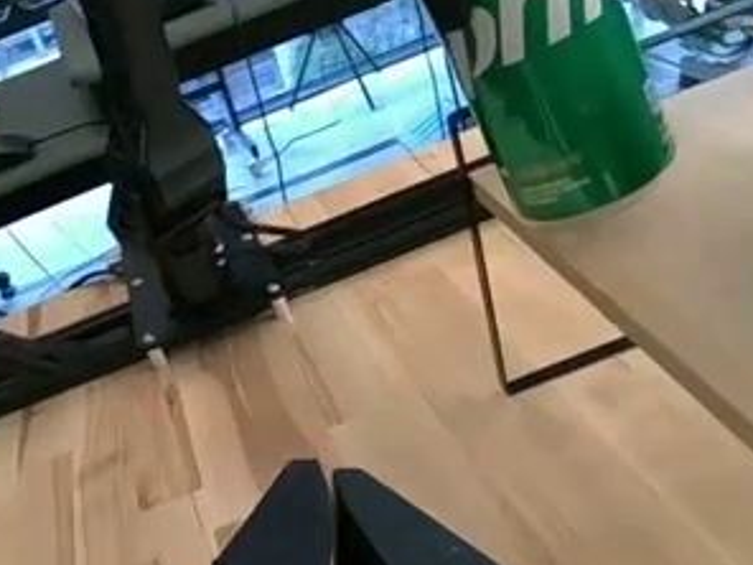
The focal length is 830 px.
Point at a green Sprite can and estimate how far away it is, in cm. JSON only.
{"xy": [548, 57], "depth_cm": 29.9}
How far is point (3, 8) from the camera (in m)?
2.91
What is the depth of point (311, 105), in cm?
354.3
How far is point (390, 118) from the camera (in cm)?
318.9
